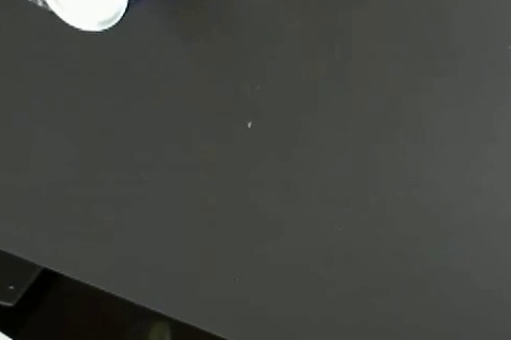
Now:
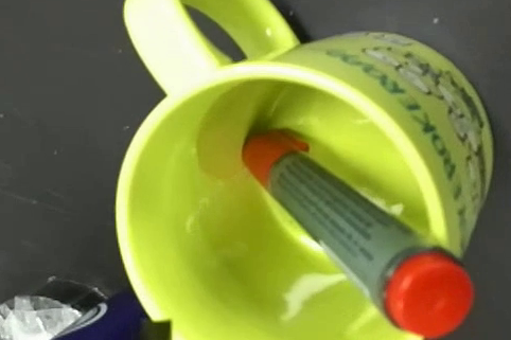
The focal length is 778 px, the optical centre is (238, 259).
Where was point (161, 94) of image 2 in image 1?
out of view
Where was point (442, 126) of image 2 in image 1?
out of view
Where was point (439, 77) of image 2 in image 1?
out of view
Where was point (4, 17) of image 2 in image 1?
out of view
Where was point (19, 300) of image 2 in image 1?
out of view
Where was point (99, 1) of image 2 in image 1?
out of view
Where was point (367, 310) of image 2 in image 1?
out of view
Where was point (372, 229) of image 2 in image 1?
out of view
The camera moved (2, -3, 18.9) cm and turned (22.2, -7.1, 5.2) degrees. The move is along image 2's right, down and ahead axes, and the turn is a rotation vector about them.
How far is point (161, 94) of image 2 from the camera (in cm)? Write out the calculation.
Same point in image 1: out of view, so can't triangulate
Depth by eye ≈ 29.2 cm
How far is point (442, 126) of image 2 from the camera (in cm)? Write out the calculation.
Same point in image 1: out of view, so can't triangulate
Depth by eye ≈ 19.1 cm
